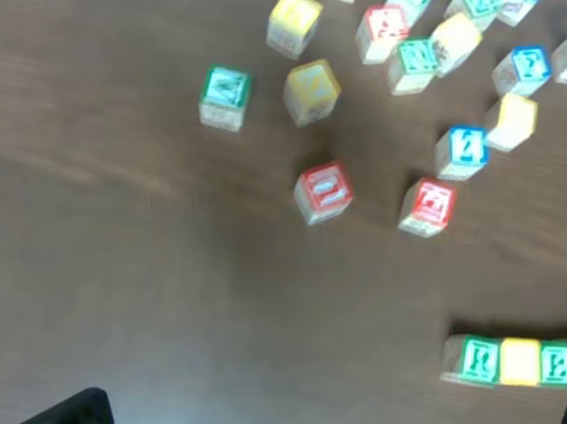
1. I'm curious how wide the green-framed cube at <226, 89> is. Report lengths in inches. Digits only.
1.2
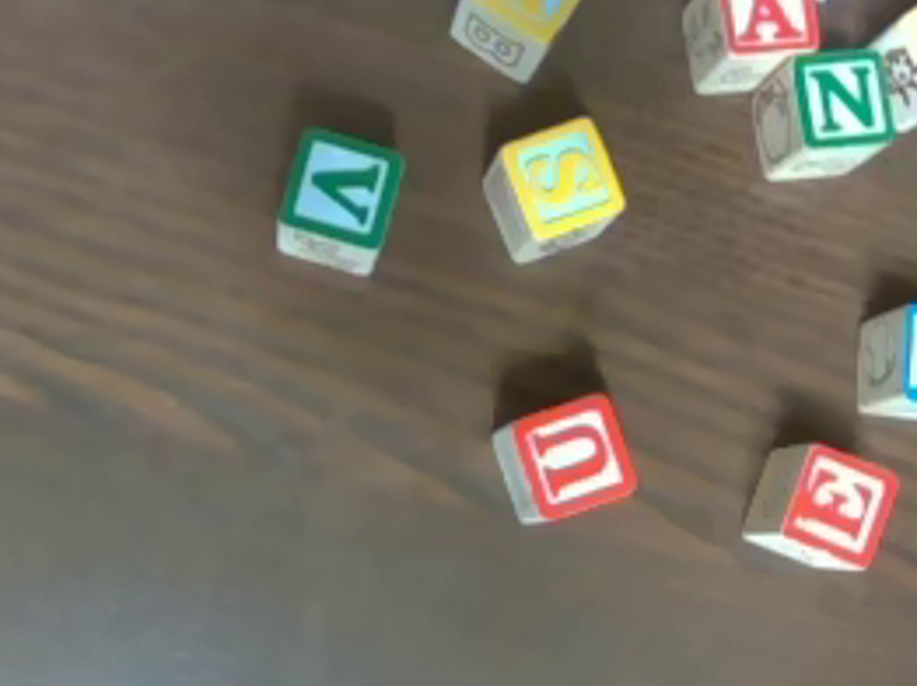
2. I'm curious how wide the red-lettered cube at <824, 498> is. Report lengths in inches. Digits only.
1.4
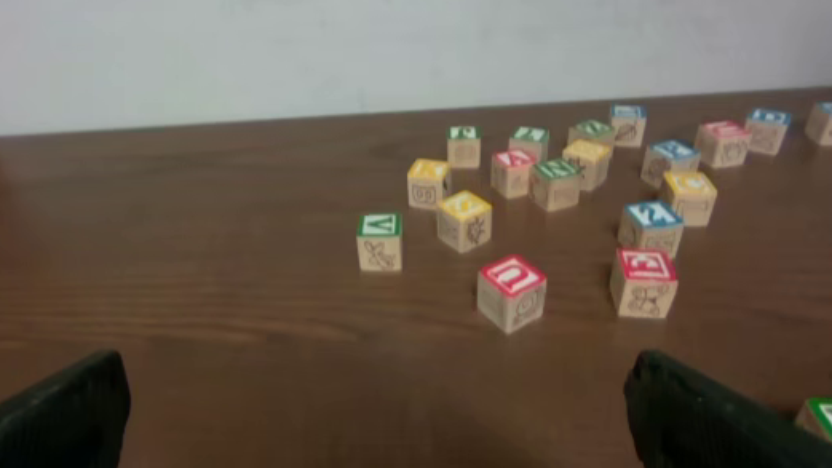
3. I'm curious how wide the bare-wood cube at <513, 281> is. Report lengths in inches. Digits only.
1.8
